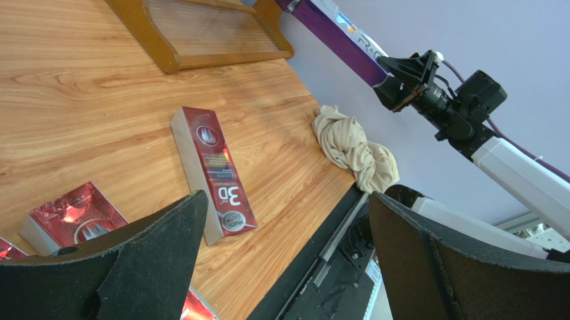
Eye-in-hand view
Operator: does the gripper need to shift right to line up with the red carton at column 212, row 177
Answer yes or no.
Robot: no
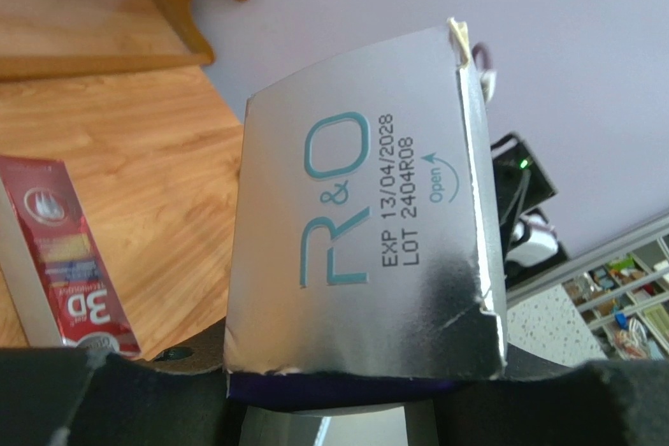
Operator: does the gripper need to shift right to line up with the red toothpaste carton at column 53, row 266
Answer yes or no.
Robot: no
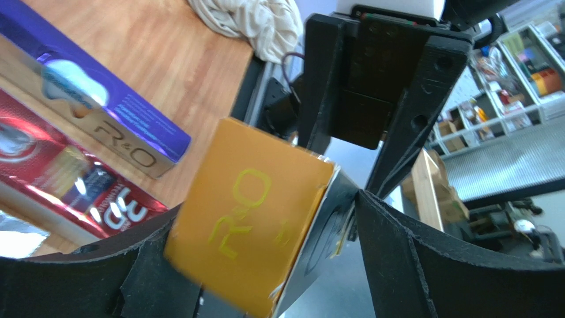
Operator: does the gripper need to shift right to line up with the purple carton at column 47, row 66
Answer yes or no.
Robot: no
